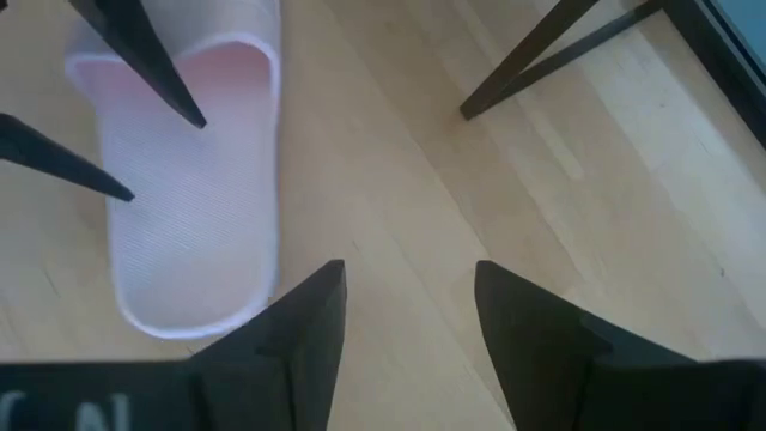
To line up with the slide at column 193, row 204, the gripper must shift left.
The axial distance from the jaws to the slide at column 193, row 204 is 0.101 m.
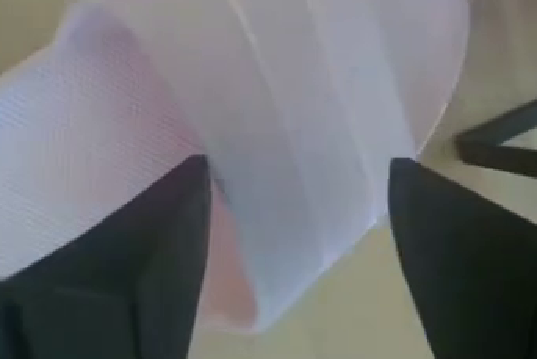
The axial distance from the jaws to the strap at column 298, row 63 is 0.040 m.
